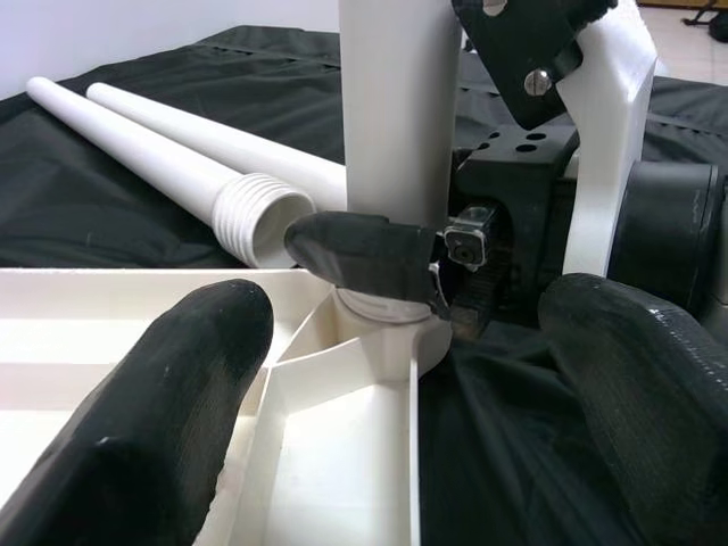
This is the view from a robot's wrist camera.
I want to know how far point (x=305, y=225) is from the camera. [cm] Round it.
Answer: 15 cm
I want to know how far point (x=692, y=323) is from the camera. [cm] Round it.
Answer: 7 cm
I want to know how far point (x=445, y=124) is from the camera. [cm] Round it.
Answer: 14 cm
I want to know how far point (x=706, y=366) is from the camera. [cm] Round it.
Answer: 6 cm
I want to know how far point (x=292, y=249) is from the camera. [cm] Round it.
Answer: 16 cm
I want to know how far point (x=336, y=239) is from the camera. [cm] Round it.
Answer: 14 cm
